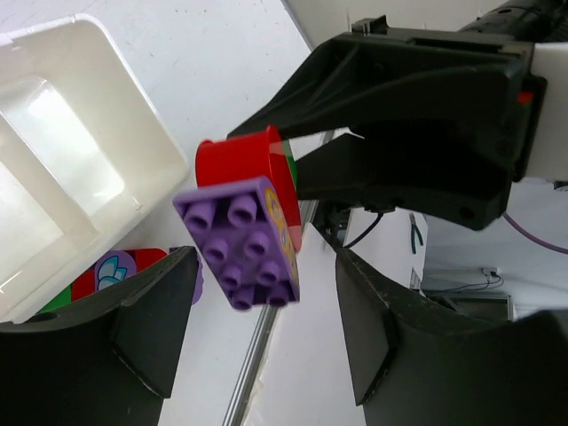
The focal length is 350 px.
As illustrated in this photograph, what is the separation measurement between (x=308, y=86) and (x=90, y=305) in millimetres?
149

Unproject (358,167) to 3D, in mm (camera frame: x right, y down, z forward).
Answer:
(44, -27, 192)

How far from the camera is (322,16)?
0.714 metres

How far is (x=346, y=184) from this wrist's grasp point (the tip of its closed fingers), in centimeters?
6.4

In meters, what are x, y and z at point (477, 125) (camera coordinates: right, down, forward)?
(0.085, -0.039, 0.147)

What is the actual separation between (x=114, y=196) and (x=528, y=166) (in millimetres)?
338

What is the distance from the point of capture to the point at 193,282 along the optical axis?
5.91 inches

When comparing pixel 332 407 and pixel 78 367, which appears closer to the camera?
pixel 78 367

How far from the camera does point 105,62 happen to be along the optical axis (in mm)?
277

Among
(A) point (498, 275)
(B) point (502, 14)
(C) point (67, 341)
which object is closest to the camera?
(C) point (67, 341)

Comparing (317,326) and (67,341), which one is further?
(317,326)

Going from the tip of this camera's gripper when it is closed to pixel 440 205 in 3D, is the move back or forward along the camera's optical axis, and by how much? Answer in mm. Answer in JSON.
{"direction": "forward", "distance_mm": 19}

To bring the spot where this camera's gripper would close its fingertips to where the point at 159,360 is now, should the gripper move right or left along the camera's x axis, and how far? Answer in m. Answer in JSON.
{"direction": "left", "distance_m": 0.031}

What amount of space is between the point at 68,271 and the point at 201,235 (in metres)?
0.150

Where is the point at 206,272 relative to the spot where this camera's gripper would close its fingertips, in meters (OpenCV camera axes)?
(-0.082, 0.052, 0.282)

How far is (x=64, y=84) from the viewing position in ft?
1.024

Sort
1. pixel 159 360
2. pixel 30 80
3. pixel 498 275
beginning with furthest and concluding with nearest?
pixel 498 275
pixel 30 80
pixel 159 360

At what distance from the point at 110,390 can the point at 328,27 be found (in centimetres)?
79.9

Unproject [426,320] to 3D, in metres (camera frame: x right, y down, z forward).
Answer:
(0.031, 0.022, 0.072)

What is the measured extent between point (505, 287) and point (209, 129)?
2892 millimetres

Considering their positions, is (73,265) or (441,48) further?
(73,265)

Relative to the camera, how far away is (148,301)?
0.097 meters

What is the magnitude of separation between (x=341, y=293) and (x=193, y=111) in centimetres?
36.8

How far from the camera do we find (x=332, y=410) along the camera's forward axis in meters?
0.611

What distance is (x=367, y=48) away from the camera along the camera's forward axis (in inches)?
6.40

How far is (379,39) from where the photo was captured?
165 millimetres

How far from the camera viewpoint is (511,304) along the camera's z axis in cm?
270.4
